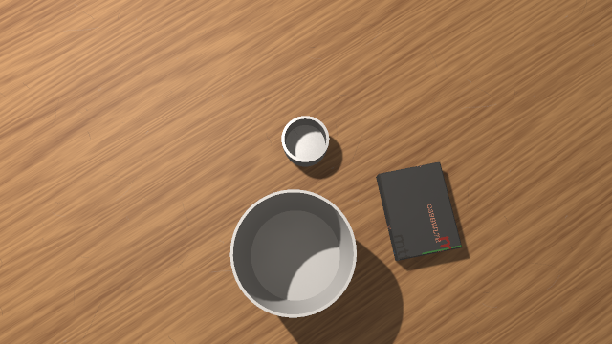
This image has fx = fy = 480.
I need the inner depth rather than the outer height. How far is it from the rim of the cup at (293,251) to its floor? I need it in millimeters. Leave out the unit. 54
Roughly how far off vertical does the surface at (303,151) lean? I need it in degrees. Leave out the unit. 90
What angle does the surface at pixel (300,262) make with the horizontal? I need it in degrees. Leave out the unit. 0
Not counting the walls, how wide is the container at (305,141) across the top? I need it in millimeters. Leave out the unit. 27
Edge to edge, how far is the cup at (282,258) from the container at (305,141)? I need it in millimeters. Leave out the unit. 26
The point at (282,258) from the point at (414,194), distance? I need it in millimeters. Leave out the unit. 95
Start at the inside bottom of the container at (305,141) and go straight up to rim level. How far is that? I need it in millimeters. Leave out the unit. 13
